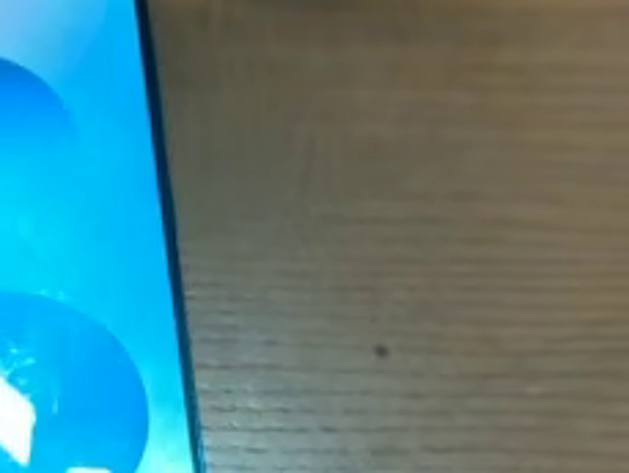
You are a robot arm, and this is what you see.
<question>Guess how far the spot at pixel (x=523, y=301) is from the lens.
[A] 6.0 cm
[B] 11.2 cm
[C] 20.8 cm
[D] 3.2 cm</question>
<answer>C</answer>
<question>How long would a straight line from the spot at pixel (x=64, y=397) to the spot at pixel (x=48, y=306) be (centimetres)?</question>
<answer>2.0 cm.</answer>
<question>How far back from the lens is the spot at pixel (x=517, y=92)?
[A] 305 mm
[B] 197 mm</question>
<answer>B</answer>
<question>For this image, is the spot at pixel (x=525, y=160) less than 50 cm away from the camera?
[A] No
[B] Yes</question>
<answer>B</answer>
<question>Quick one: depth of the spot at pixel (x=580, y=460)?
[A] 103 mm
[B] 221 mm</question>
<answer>B</answer>
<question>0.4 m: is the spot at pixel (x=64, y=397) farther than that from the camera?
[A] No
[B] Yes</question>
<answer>A</answer>
